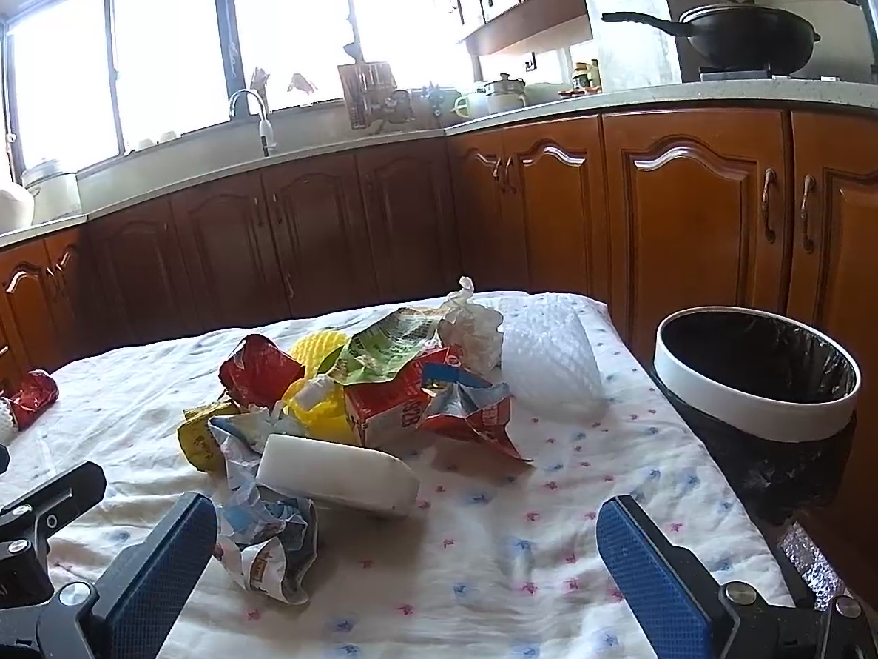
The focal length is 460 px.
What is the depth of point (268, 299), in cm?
164.6
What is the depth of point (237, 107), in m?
1.836
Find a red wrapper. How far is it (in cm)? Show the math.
Location: (257, 375)
Edges: (235, 401), (280, 350)
Size in pixels = sqrt((280 - 235)^2 + (401 - 350)^2) = 68 px
Real size ≈ 5.0 cm
Depth = focal length * real size / size in pixels = 460 * 5.0 / 68 = 33.8 cm
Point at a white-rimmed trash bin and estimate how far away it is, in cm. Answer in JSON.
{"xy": [762, 386], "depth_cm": 35.9}
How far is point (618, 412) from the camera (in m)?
0.305
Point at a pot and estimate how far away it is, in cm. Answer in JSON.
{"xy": [729, 41], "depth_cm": 54.5}
